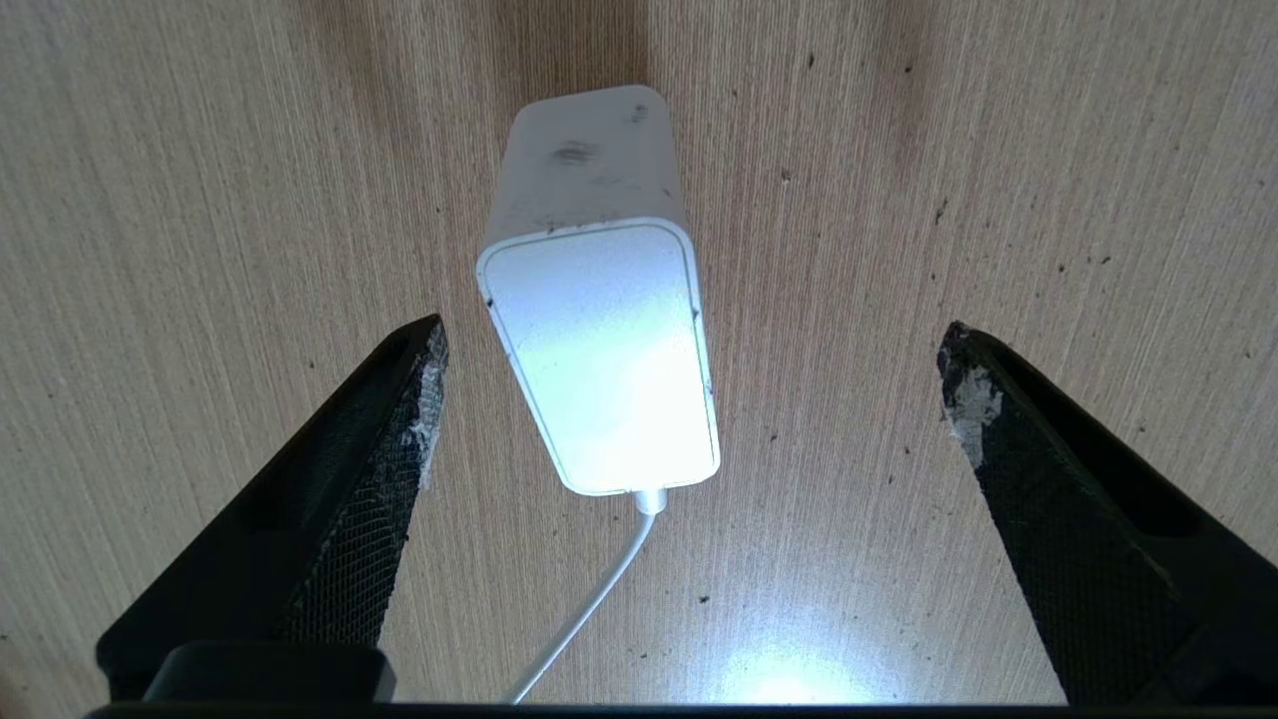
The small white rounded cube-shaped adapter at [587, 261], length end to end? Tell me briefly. Approximately 6.7 cm.
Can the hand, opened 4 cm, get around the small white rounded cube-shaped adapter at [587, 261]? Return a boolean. true
